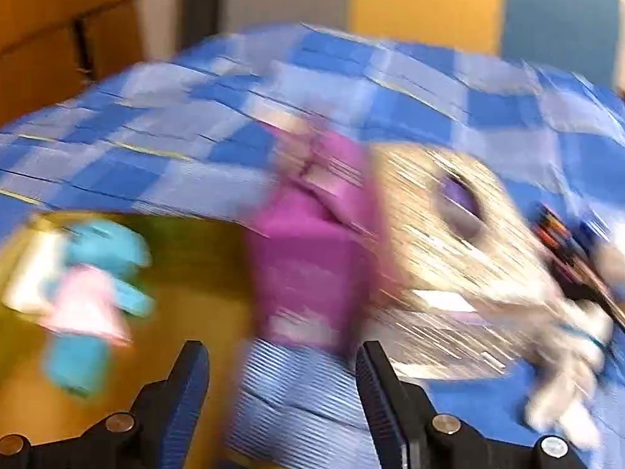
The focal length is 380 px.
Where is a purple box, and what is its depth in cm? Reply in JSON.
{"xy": [312, 235], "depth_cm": 20.5}
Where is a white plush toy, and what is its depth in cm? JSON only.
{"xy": [571, 347], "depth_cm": 22.7}
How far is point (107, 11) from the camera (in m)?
1.068
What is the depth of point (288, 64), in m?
0.646
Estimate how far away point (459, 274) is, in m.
0.199
